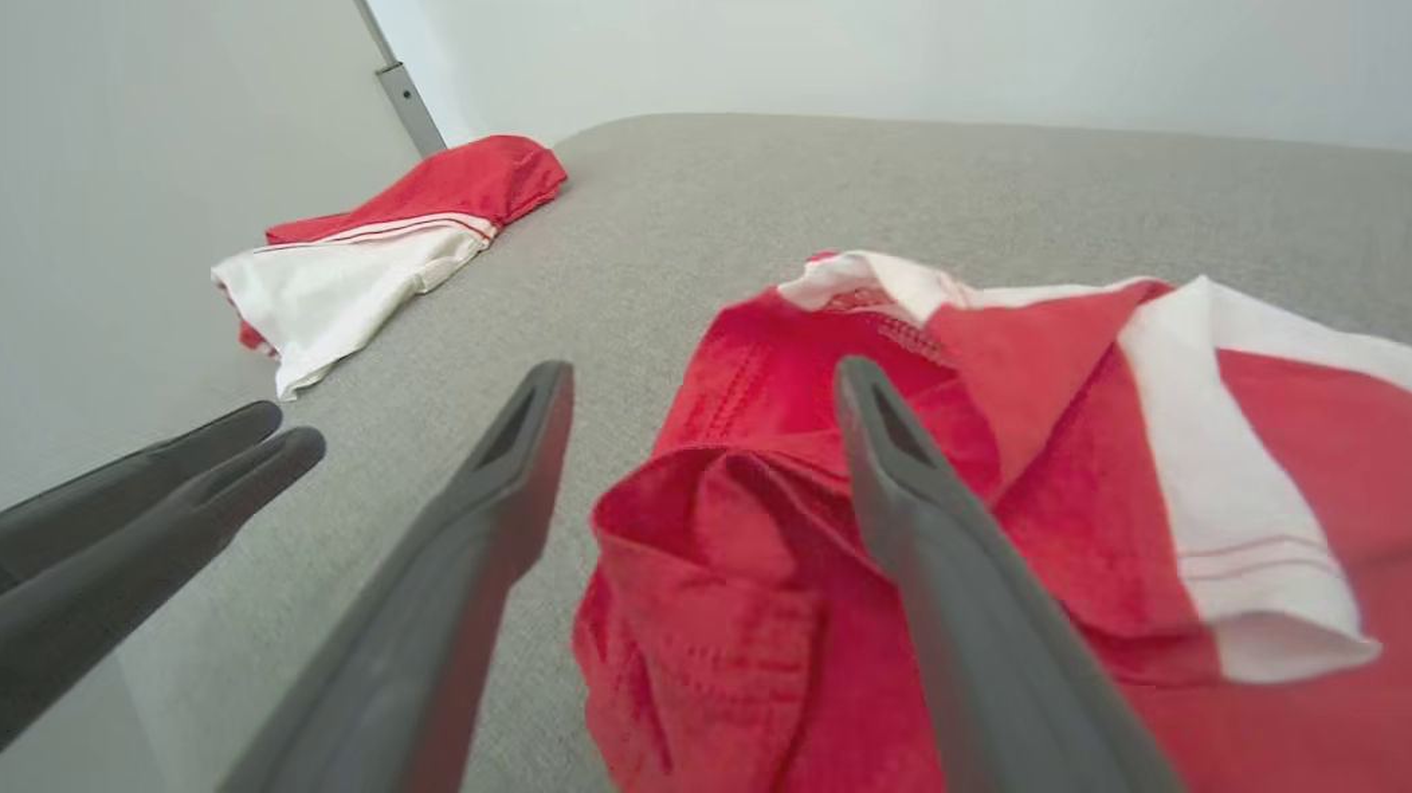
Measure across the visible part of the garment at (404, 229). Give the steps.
Physical size ≈ 21.6 cm
Edges: (240, 341), (532, 142)
Size in pixels = sqrt((532 - 240)^2 + (341 - 142)^2) = 353 px
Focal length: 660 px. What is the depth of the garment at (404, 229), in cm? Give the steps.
Distance = focal length * physical size / size in pixels = 660 * 21.6 / 353 = 40.4 cm
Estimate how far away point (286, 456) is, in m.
0.164
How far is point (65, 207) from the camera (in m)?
0.767
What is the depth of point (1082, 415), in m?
0.158
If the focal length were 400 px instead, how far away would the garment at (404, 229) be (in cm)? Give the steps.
Distance = focal length * physical size / size in pixels = 400 * 21.6 / 353 = 24.5 cm
